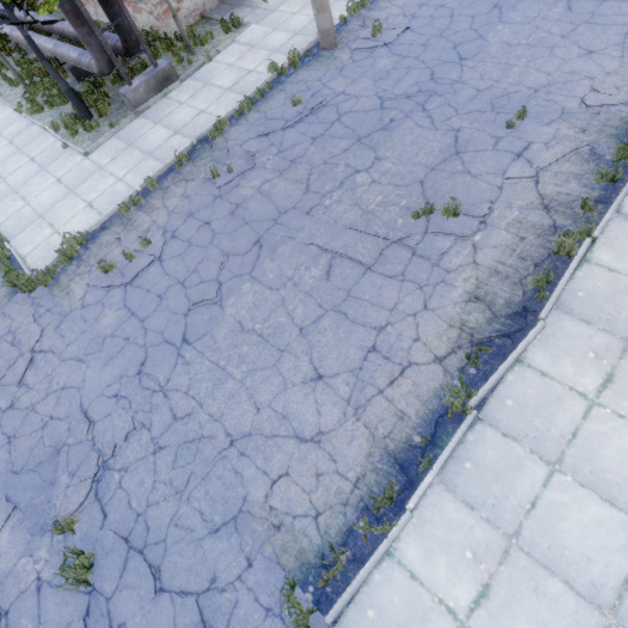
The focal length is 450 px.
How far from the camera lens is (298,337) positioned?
7484 mm

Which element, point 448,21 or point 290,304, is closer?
point 290,304

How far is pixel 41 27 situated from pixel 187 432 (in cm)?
1837

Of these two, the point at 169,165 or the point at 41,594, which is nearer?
the point at 41,594

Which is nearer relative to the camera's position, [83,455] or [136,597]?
[136,597]

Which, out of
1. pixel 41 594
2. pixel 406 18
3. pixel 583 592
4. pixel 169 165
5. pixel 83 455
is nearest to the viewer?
pixel 583 592

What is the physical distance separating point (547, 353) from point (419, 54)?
8.28 metres

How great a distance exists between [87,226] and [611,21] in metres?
12.9

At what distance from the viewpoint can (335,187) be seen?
9037 mm

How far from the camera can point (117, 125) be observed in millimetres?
12380

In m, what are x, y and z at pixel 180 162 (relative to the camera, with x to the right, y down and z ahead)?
(-3.38, -3.86, 10.83)

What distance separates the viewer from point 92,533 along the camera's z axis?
674 centimetres

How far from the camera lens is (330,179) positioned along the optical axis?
9195 millimetres

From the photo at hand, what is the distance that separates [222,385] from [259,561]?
2.50 metres

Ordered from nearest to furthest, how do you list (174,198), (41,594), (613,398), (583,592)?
(583,592)
(613,398)
(41,594)
(174,198)

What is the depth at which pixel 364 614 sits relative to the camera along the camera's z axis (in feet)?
18.1

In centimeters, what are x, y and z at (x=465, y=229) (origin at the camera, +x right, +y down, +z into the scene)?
(259, -149, 768)

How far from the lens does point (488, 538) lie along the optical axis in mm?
5553

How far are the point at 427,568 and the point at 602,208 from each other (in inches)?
234

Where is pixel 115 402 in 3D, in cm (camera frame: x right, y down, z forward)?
(-338, 145, 775)

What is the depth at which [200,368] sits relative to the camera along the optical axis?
302 inches

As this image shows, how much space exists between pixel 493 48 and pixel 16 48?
64.6 feet

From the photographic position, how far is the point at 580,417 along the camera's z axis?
5908 millimetres
